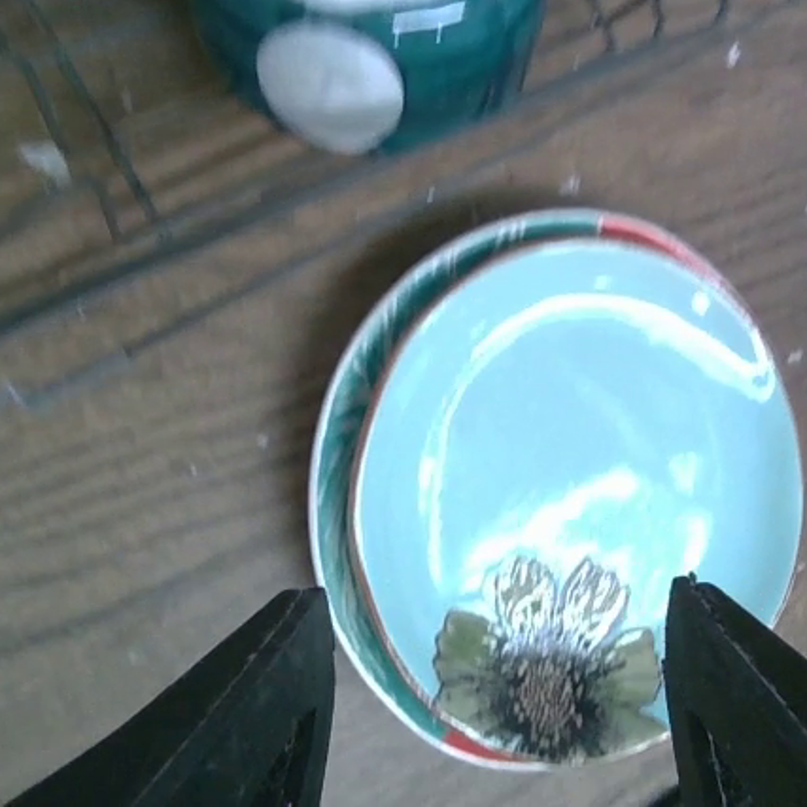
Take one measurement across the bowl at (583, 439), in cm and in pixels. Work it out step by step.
True size ≈ 19.4 cm
Edges: (404, 678), (744, 308)
Apparent size = √((744 − 404)² + (678 − 308)²) = 502 px
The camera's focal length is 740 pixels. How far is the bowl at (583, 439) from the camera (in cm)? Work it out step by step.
Distance = focal length × true size / apparent size = 740 × 19.4 / 502 = 28.6 cm
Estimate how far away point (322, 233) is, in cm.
27.6
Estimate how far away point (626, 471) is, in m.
0.300
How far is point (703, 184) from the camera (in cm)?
35.0
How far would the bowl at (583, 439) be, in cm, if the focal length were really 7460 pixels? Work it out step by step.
Distance = focal length × true size / apparent size = 7460 × 19.4 / 502 = 288.3 cm
